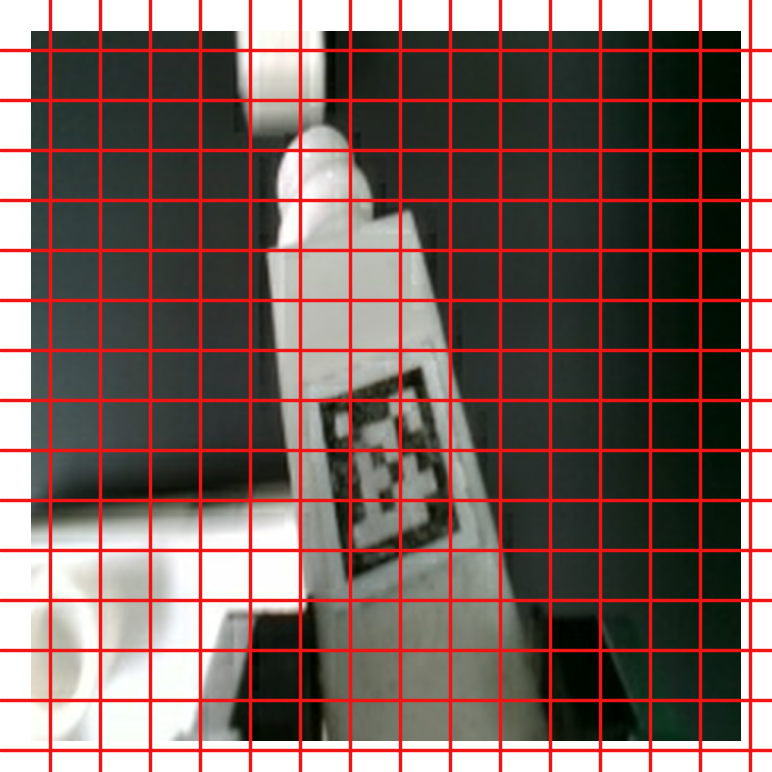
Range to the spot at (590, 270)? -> Somewhere near 230 millimeters.
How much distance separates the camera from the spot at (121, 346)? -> The camera is 203 millimeters from the spot at (121, 346).
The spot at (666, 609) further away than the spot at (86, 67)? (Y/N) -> Y
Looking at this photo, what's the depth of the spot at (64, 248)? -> 200 millimeters or so.
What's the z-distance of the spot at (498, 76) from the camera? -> Approximately 224 millimeters.
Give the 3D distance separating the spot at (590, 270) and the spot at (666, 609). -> Approximately 96 millimeters.
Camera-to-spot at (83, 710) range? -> I'd estimate 197 millimeters.
